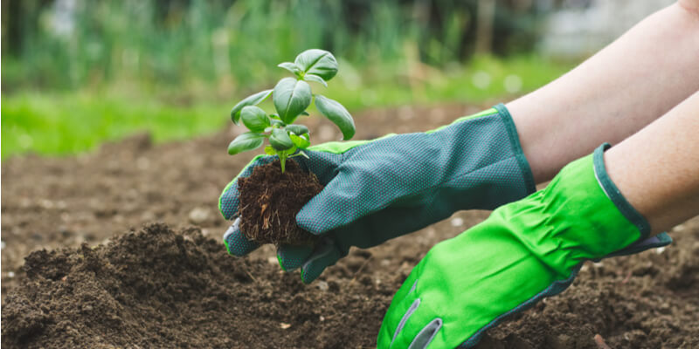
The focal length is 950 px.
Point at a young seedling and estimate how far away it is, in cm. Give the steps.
Position in the image: (290, 109)
Opposite edges: (231, 154), (336, 69)
Span in pixels = sqrt((336 - 231)^2 + (154 - 69)^2) = 135 px
True span ≈ 10.2 cm
Depth = focal length * true span / span in pixels = 950 * 10.2 / 135 = 71.8 cm
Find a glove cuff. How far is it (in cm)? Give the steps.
Position in the image: (626, 209)
Opposite edges: (594, 152), (648, 249)
Span in pixels = sqrt((648 - 594)^2 + (249 - 152)^2) = 111 px
True span ≈ 7.9 cm
Depth = focal length * true span / span in pixels = 950 * 7.9 / 111 = 67.6 cm
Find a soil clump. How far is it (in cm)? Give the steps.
Position in the image: (276, 203)
Opposite edges: (264, 243), (289, 159)
Span in pixels = sqrt((289 - 264)^2 + (243 - 159)^2) = 88 px
True span ≈ 6.8 cm
Depth = focal length * true span / span in pixels = 950 * 6.8 / 88 = 73.4 cm
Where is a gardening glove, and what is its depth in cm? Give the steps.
Position in the image: (395, 186)
Opposite edges: (224, 238), (521, 149)
Span in pixels = sqrt((521 - 224)^2 + (238 - 149)^2) = 310 px
True span ≈ 25.2 cm
Depth = focal length * true span / span in pixels = 950 * 25.2 / 310 = 77.2 cm
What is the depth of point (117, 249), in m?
0.805
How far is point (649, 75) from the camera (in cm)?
78.6
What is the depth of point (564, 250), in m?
0.696
